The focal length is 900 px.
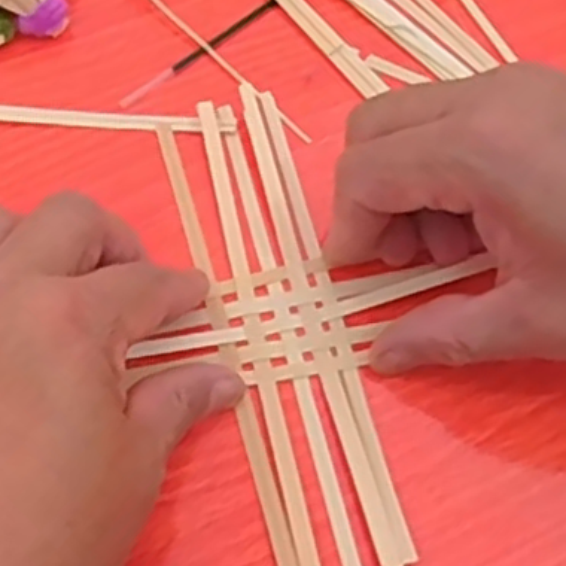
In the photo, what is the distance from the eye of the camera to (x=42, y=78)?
1.077 ft

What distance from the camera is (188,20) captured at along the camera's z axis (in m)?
0.347

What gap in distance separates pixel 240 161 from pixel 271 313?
0.059m

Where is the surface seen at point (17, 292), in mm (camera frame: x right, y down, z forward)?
(-64, 2, 210)

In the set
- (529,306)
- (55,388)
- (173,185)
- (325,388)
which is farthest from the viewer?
(173,185)

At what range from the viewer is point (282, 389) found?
0.281 m

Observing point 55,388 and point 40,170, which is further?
point 40,170

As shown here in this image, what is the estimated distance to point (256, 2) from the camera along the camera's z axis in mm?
350

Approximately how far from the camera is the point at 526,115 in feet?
0.762

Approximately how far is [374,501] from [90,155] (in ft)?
0.499

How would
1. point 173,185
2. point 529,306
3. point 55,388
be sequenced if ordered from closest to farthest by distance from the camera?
point 55,388 < point 529,306 < point 173,185

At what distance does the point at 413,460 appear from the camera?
0.908 ft

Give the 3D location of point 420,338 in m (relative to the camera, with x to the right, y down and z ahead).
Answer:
(0.039, 0.016, 0.269)

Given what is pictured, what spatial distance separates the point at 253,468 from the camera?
271 millimetres

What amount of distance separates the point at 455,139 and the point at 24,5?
0.180 meters

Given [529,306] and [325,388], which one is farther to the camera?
[325,388]

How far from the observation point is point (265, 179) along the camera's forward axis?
0.313 m

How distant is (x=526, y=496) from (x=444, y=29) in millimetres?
177

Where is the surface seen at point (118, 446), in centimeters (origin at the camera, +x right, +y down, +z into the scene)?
(-3.9, 3.8, 20.8)

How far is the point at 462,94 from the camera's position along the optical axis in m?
0.250

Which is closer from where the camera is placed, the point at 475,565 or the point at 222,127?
the point at 475,565

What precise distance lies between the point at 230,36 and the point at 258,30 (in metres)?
0.011
